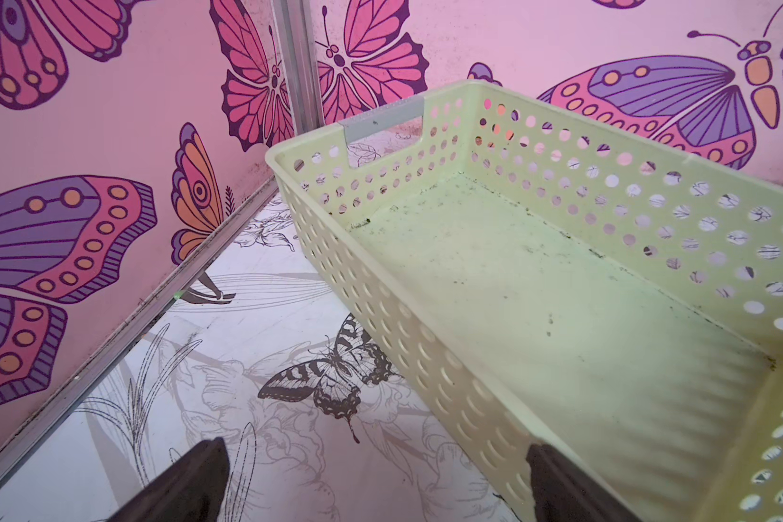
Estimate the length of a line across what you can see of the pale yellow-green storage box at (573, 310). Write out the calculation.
Actual size ≈ 23.0 cm
Edge pixels: (507, 501), (634, 135)
Apparent size = √((634 − 507)² + (501 − 135)²) = 387 px
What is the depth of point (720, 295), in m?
0.21
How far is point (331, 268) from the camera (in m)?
0.21
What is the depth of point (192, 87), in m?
0.30
